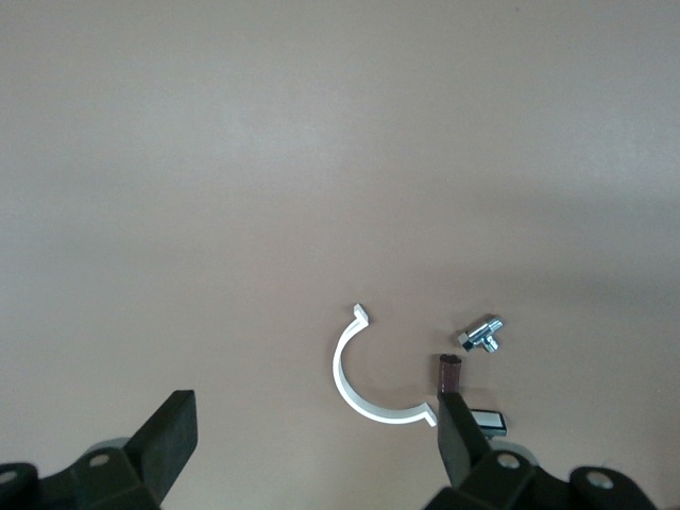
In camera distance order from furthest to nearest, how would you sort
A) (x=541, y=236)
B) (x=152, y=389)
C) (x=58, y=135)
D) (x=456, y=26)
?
(x=152, y=389), (x=58, y=135), (x=541, y=236), (x=456, y=26)

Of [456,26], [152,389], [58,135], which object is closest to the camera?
[456,26]

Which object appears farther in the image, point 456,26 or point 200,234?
point 200,234

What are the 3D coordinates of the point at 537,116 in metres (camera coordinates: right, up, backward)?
(0.230, 0.170, -0.486)

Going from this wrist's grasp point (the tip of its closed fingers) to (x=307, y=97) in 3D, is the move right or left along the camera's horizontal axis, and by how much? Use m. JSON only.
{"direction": "left", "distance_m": 0.035}

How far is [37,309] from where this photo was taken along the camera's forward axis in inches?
25.36

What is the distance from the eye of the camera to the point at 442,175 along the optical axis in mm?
517

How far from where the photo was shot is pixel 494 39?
47.4 centimetres

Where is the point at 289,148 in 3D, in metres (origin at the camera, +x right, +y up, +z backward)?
(-0.070, 0.145, -0.535)

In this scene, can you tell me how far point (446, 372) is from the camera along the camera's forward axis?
0.548m

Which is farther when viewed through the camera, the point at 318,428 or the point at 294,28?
the point at 318,428

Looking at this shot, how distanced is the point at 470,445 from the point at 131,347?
643 millimetres

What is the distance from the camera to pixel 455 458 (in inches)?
5.15

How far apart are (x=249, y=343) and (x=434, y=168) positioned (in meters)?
0.359

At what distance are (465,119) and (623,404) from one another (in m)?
0.433

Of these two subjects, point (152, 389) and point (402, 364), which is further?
point (152, 389)

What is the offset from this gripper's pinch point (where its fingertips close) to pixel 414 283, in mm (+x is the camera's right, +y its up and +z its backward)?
(106, 31, -388)

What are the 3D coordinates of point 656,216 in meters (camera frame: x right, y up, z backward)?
(0.377, 0.052, -0.492)

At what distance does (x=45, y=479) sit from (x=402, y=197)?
0.472m

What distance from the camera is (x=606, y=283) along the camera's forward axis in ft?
1.697

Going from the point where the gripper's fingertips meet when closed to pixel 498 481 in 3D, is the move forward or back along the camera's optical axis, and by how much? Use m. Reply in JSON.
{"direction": "back", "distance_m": 0.067}

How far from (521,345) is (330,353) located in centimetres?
26.1

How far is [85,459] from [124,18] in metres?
0.598

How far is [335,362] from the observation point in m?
0.570

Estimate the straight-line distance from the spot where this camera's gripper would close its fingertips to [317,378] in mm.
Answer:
455

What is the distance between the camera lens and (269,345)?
60.3cm

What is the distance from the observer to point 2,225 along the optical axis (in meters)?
0.619
